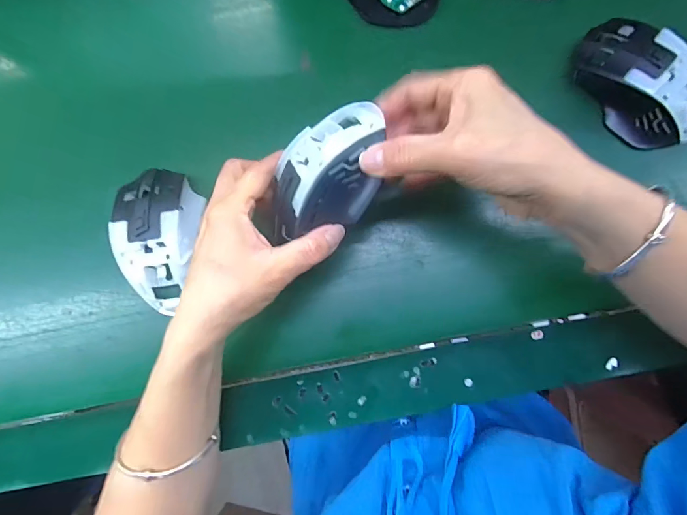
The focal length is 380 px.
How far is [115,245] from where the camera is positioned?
0.307 metres

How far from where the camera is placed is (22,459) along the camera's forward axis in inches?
13.51

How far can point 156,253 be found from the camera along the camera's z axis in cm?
30.6

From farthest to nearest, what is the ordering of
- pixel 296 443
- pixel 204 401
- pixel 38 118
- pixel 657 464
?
pixel 296 443
pixel 38 118
pixel 204 401
pixel 657 464

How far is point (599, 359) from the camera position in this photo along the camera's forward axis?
29.6 cm

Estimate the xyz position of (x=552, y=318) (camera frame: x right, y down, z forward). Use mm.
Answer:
(172, 51, 305)

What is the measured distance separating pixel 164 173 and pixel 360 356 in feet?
0.724

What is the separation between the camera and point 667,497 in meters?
0.185

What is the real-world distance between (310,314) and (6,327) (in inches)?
10.32

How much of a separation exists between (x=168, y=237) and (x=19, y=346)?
172 millimetres

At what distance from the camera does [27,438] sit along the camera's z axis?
0.342m

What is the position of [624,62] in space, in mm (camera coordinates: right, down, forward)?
(213, -147, 282)

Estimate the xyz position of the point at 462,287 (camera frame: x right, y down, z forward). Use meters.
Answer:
(0.099, 0.025, 0.312)

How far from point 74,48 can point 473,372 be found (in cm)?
46.5

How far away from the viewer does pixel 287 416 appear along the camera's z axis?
12.45 inches

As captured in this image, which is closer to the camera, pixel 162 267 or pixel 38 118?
pixel 162 267

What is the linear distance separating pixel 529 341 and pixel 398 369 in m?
0.109

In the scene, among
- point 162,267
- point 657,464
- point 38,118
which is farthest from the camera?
point 38,118

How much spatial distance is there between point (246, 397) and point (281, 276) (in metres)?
0.139

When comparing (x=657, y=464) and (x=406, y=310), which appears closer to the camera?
(x=657, y=464)

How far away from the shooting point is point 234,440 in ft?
1.044

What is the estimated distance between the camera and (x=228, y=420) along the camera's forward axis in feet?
1.058

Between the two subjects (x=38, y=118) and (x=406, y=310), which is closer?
(x=406, y=310)
